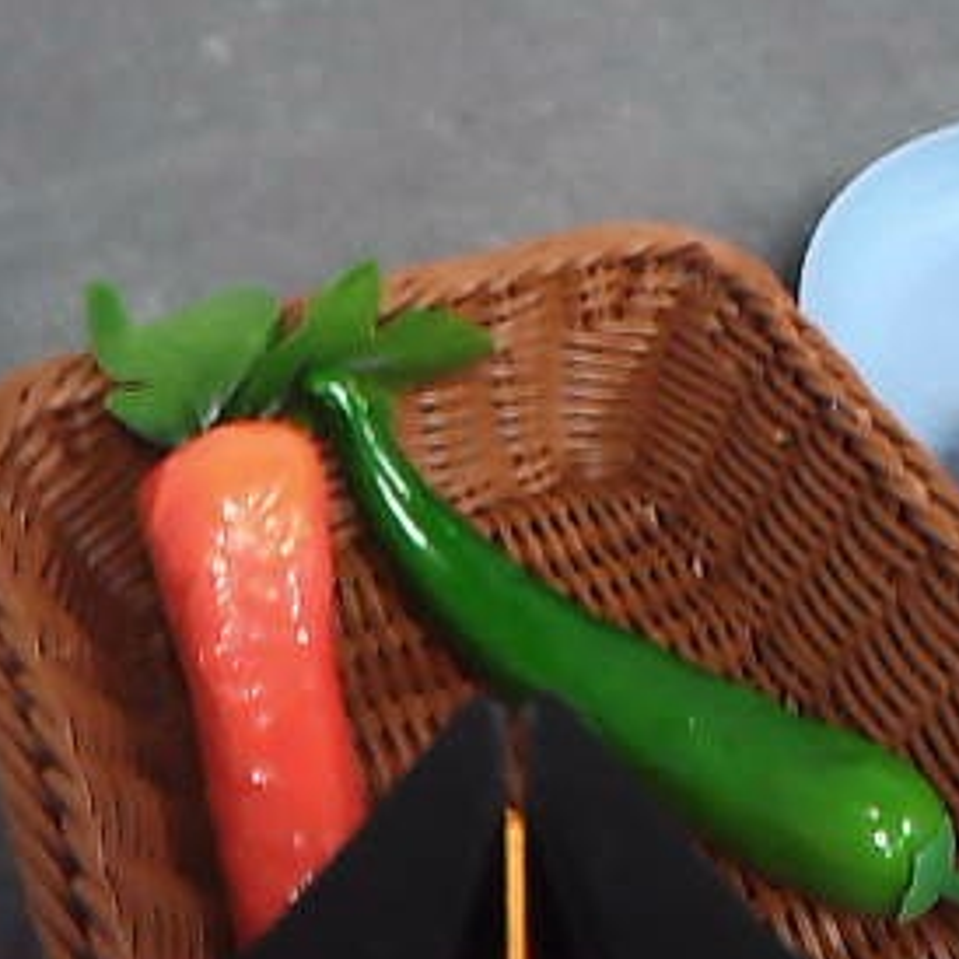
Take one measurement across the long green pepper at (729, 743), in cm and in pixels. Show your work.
True size ≈ 15.1 cm
Opposite edges: (345, 472), (954, 902)
Size in pixels = √((954 − 345)² + (902 − 472)²) = 746 px
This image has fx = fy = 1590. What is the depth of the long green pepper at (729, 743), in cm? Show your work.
Distance from the camera = focal length × true size ÷ size in pixels = 1590 × 15.1 ÷ 746 = 32.2 cm
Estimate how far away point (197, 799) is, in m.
0.325
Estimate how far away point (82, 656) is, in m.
0.312
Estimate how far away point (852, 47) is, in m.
0.573
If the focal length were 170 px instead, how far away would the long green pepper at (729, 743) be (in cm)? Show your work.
Distance from the camera = focal length × true size ÷ size in pixels = 170 × 15.1 ÷ 746 = 3.4 cm
